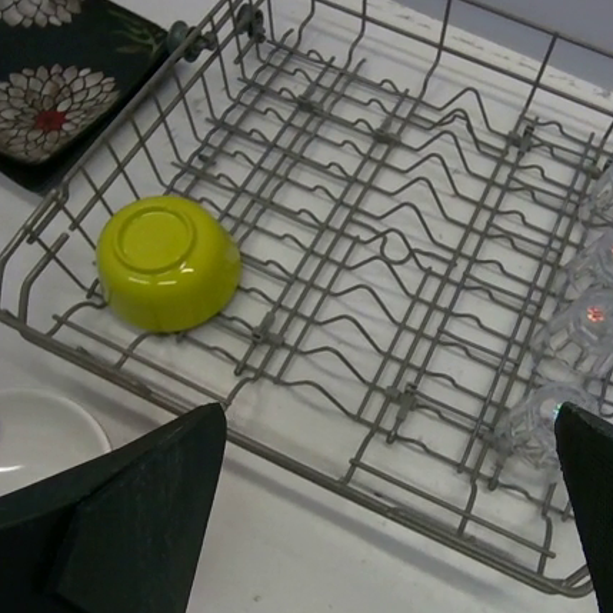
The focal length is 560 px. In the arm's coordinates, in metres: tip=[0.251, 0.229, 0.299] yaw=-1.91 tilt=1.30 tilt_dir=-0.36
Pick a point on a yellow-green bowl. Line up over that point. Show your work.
Yellow-green bowl: at (169, 263)
Where the gripper would land: (371, 510)
Gap right in the picture ≈ -0.149 m
Gap up in the picture ≈ 0.174 m
Picture right, in the arm's axes = (cos(yaw), sin(yaw)) = (cos(-1.91), sin(-1.91)) = (-0.333, -0.943)
Picture up, in the arm's axes = (-sin(yaw), cos(yaw)) = (0.943, -0.333)
Move = gap right × picture right + gap up × picture up = -0.149 × (-0.333, -0.943) + 0.174 × (0.943, -0.333) = (0.214, 0.083) m
New position = tip + move = (0.251, 0.229) + (0.214, 0.083) = (0.465, 0.312) m
Length of the move = √(0.214² + 0.083²) = 0.230 m
Lined up before moving (within 0.02 m)? 0.230 ≥ 0.02, so no
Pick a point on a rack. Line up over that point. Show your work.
Rack: at (395, 167)
Where the gripper would land: (371, 510)
Gap right in the picture ≈ 0.019 m
Gap up in the picture ≈ 0.318 m
Picture right, in the arm's axes = (cos(yaw), sin(yaw)) = (cos(-1.91), sin(-1.91)) = (-0.333, -0.943)
Picture up, in the arm's axes = (-sin(yaw), cos(yaw)) = (0.943, -0.333)
Move = gap right × picture right + gap up × picture up = 0.019 × (-0.333, -0.943) + 0.318 × (0.943, -0.333) = (0.294, -0.124) m
New position = tip + move = (0.251, 0.229) + (0.294, -0.124) = (0.545, 0.105) m
Length of the move = √(0.294² + (-0.124)²) = 0.319 m
Lined up before moving (within 0.02 m)? 0.319 ≥ 0.02, so no
